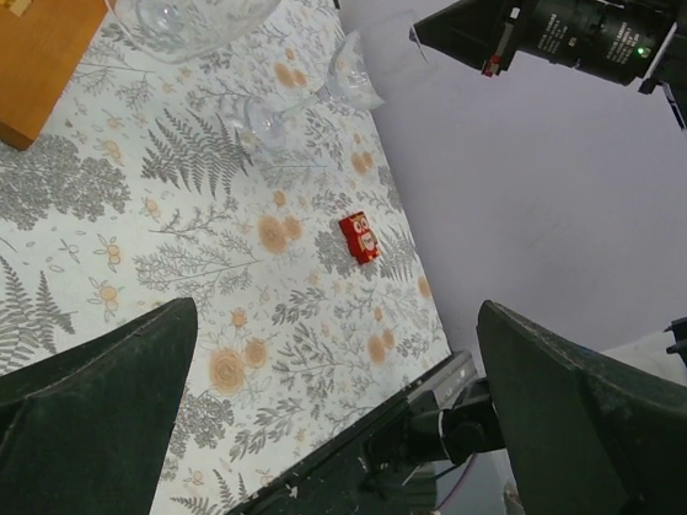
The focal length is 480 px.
(1) What's the camera depth reading for point [47, 207]? Give it in cm. Number only.
Solution: 35.3
(2) What's the camera depth reading for point [334, 119]? Give it in cm. Number only.
Solution: 76.2
(3) What's the camera depth reading for point [197, 20]? Give it in cm. Number only.
Solution: 54.0
